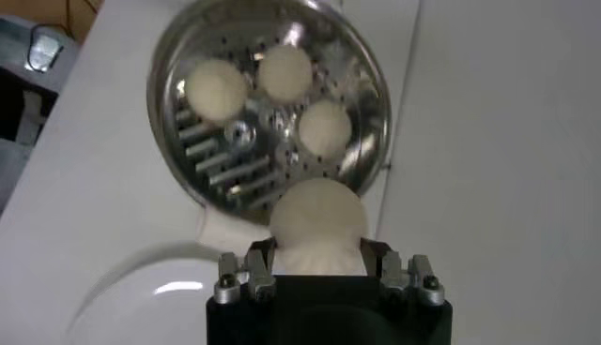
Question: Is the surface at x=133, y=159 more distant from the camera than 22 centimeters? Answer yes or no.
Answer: yes

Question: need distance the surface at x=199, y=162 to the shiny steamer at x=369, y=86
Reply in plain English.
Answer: Approximately 24.4 centimeters.

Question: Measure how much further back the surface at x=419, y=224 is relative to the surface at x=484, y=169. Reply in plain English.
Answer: The gap is 9.1 centimeters.

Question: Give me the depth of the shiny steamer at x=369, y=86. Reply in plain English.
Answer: 41.3 centimeters, roughly.

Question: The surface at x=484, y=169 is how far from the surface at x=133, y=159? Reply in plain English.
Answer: They're about 53.0 centimeters apart.

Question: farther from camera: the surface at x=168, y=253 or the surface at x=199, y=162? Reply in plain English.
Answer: The surface at x=168, y=253 lies farther out.

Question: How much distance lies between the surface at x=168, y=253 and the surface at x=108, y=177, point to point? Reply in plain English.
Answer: 15.2 centimeters

